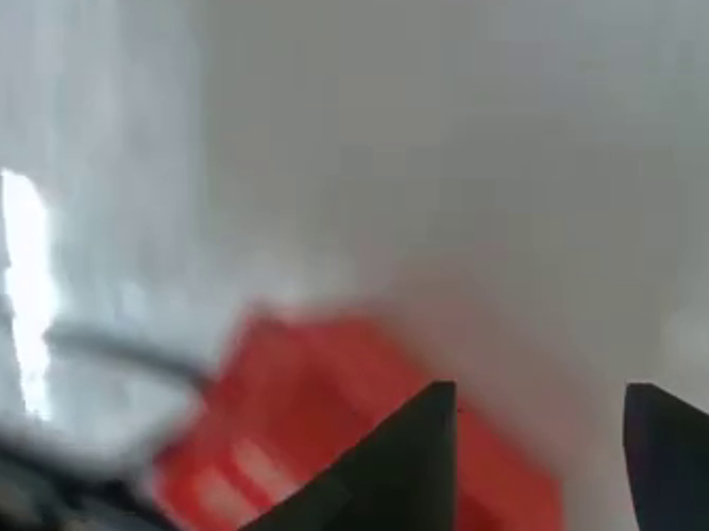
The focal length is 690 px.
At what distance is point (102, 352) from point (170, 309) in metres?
0.059

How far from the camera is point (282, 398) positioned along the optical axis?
0.320 metres

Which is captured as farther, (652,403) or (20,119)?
(20,119)

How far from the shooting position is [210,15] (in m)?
0.329

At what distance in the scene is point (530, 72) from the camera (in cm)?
27.2

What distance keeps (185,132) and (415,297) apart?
0.138 meters

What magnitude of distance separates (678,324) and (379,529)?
9.82 inches

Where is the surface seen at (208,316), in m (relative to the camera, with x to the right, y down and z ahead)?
(-0.074, 0.027, 0.377)

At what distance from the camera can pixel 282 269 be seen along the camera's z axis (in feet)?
1.147

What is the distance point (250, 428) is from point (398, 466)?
26.4cm

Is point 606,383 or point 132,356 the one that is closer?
point 606,383

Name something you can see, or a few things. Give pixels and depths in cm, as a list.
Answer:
- red basket (301,405): 31.9 cm

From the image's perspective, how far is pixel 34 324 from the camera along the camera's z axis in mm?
435

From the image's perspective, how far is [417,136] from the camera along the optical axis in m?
0.301

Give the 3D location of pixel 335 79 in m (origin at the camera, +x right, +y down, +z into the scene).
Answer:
(-0.007, -0.082, 0.311)

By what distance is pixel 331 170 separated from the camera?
0.324 m

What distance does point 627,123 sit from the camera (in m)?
0.260

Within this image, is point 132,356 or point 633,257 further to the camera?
point 132,356
